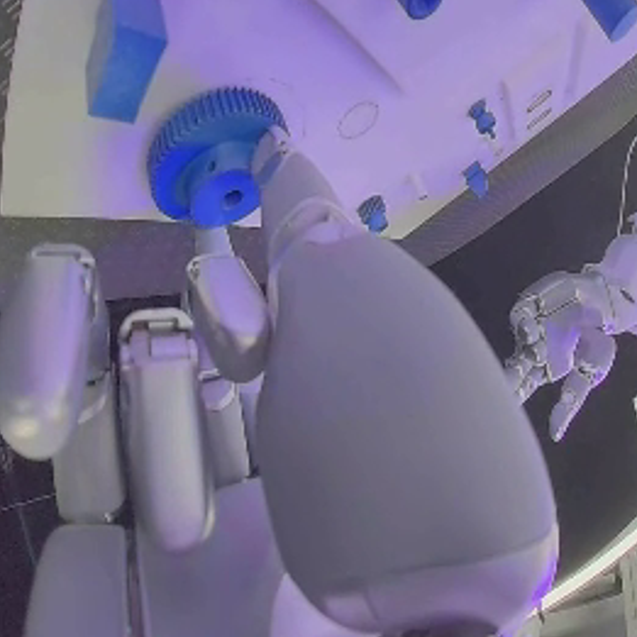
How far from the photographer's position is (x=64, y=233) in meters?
0.12

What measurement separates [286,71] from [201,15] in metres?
0.04

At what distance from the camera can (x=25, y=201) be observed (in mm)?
95

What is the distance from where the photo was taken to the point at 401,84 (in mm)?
135

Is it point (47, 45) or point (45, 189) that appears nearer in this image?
point (47, 45)

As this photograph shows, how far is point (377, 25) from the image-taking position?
0.09m

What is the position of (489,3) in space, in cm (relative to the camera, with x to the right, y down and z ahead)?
(7.1, -9.9, 9.7)

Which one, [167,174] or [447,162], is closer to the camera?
[167,174]

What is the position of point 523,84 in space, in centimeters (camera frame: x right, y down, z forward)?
(14.0, -12.2, 17.3)

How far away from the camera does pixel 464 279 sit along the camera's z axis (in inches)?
38.12

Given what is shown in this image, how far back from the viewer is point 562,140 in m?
0.35

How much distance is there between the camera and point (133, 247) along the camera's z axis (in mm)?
167

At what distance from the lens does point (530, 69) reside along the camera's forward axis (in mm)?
162

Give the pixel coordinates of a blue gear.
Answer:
[215,154]

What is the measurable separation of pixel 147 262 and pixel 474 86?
220 millimetres

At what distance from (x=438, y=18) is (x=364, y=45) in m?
0.03

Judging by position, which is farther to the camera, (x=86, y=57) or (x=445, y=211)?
(x=445, y=211)

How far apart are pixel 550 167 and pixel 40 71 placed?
0.65 meters
